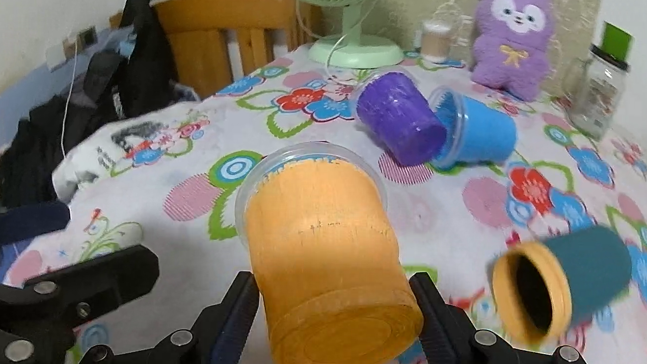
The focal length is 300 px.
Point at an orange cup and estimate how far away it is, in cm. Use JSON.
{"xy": [330, 272], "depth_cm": 9.3}
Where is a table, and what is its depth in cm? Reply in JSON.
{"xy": [458, 209], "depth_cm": 24.0}
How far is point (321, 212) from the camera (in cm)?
10.7
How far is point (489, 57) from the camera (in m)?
0.40
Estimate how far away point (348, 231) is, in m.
0.10
